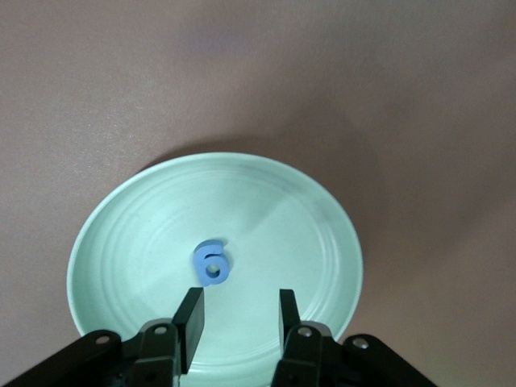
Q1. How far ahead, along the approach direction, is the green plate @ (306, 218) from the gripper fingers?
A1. 6.4 cm

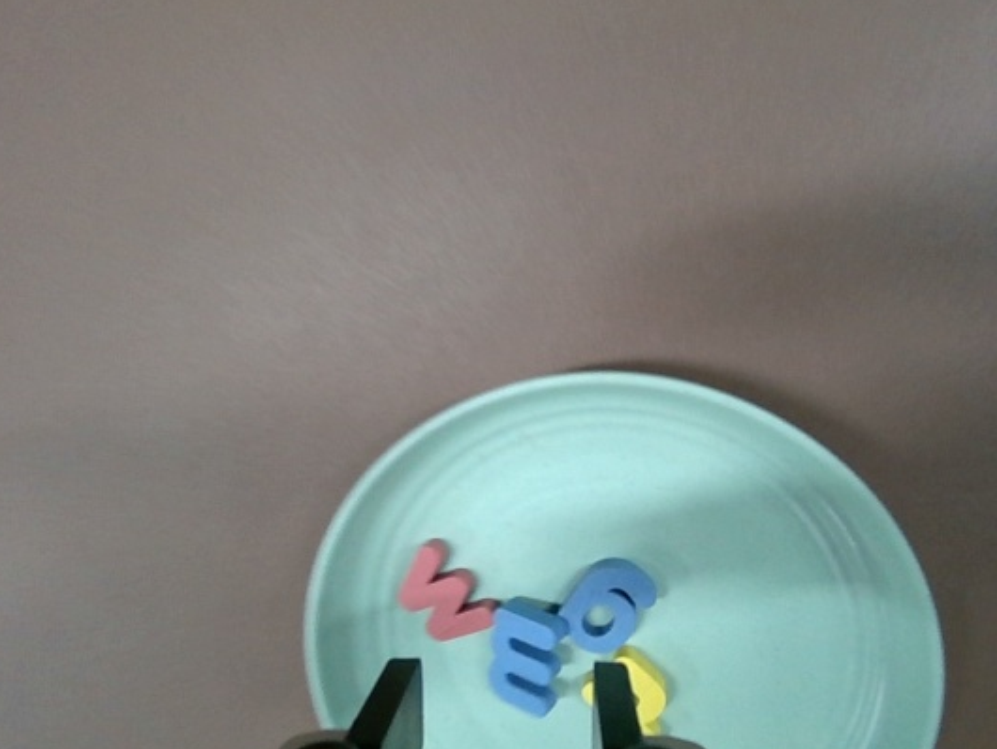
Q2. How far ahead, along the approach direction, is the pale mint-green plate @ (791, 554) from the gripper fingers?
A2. 6.9 cm

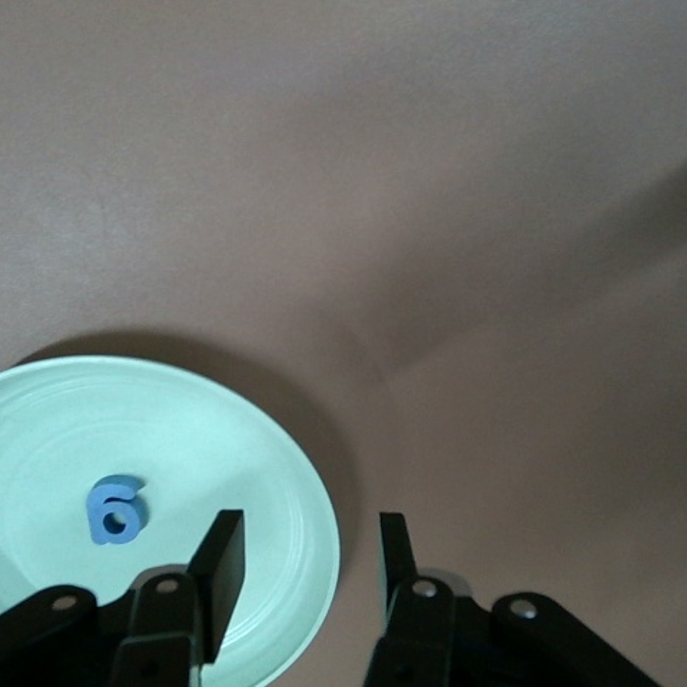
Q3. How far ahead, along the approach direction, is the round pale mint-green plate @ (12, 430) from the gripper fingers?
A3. 8.3 cm

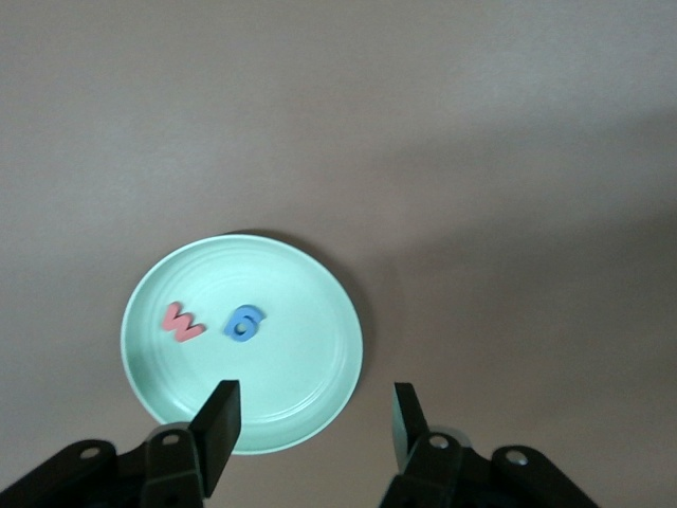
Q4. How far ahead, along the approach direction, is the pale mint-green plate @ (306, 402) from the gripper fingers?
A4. 20.4 cm

